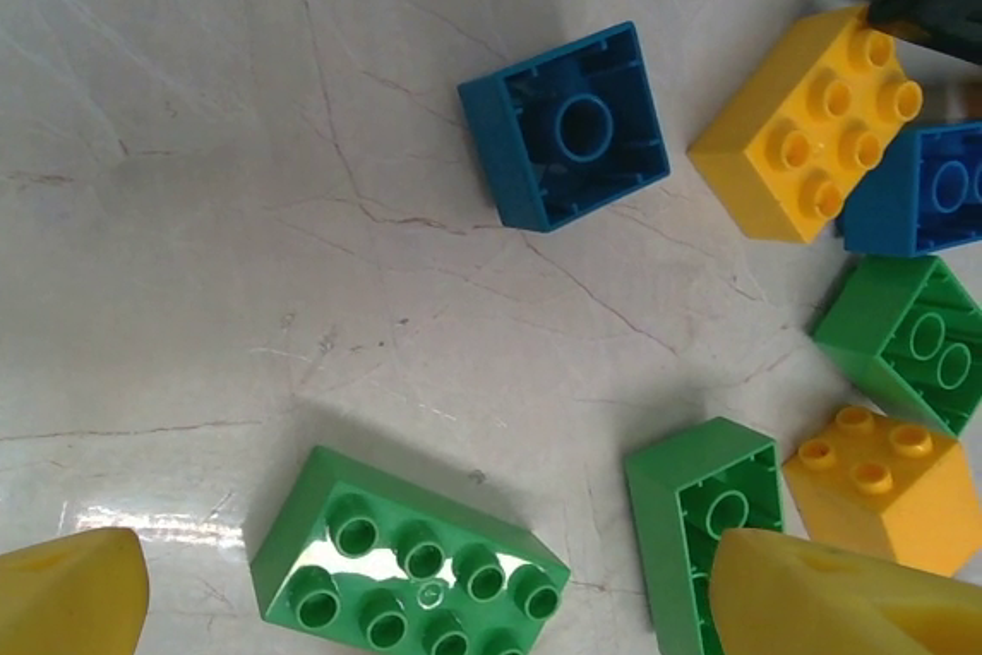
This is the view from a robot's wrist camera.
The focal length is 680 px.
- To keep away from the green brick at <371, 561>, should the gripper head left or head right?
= right
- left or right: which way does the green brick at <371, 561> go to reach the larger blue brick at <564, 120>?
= right
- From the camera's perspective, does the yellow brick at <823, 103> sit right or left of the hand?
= right
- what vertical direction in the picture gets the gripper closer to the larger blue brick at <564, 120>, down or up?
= up
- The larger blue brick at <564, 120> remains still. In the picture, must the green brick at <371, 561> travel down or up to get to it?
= up
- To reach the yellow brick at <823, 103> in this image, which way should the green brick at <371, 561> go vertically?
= up
